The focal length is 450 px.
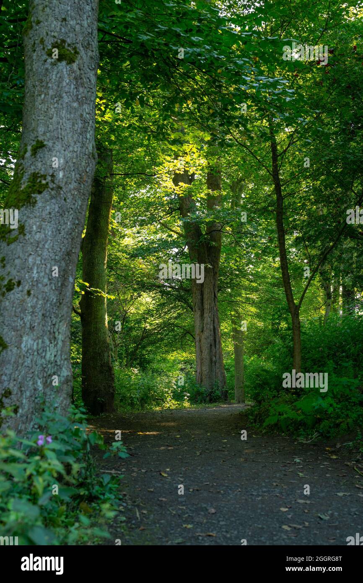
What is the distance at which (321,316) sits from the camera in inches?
465

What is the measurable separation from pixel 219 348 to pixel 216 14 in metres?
12.0

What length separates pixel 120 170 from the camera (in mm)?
13039

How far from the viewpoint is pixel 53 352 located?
4.07 m

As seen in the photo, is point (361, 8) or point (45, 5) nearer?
point (45, 5)

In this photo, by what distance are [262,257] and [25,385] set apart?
49.3 ft

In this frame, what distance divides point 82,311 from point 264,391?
16.0 feet

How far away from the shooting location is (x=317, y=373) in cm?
828

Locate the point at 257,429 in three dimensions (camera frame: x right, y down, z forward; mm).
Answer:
(1463, 2633, 8516)

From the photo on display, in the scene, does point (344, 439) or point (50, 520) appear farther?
point (344, 439)

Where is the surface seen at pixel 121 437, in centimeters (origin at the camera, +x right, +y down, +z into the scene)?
(-105, 257, 785)

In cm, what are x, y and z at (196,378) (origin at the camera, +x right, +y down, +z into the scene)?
(57, 333, 1697)

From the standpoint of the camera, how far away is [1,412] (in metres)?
3.66

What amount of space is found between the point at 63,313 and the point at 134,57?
4.82m

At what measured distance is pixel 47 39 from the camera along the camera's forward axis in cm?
454

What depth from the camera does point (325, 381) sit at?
772 cm

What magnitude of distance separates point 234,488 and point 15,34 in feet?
24.5

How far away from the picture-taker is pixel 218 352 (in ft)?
55.0

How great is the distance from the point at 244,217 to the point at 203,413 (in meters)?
5.99

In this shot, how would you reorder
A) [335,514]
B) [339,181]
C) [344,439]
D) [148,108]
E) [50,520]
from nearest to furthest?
[50,520]
[335,514]
[344,439]
[339,181]
[148,108]

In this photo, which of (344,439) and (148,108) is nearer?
(344,439)

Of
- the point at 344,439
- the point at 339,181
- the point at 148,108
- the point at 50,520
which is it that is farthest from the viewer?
the point at 148,108
